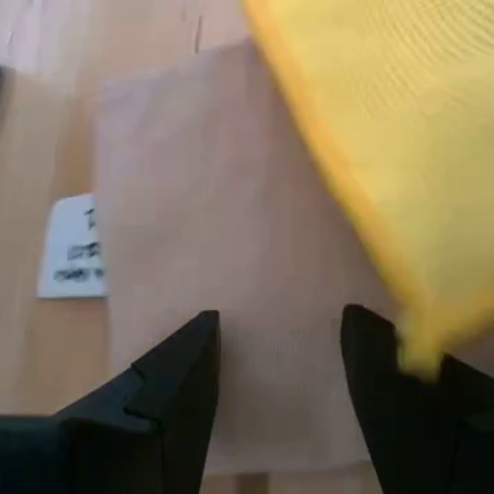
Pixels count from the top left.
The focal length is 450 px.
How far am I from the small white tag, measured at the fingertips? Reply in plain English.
Distance is 0.079 m.
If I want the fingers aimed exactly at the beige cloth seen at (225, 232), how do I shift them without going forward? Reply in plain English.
The move is 0.016 m left and 0.016 m up.
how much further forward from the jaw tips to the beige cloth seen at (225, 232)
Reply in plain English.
About 0.027 m, forward only.
